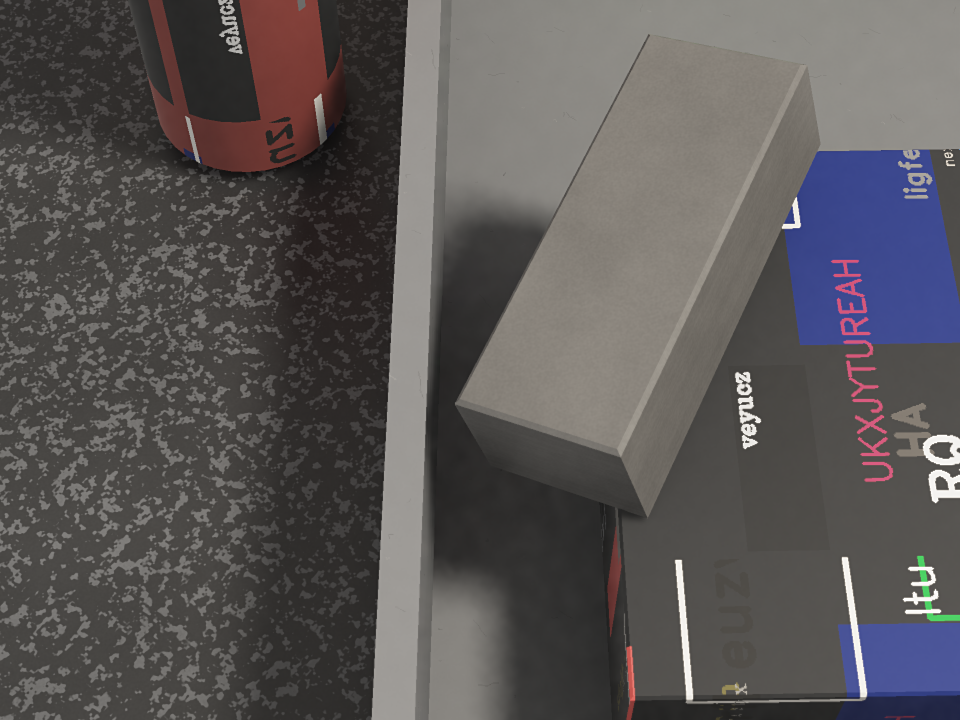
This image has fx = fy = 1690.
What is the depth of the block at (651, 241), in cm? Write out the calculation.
Physical size ≈ 12.6 cm
Edges: (541, 482), (739, 52)
Size in the image = √((739 − 541)² + (482 − 52)²) = 473 px
Depth = focal length × physical size ÷ size in the image = 1690 × 12.6 ÷ 473 = 45.0 cm
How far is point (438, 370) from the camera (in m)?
0.513
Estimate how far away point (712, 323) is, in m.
0.433
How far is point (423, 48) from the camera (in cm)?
49.8
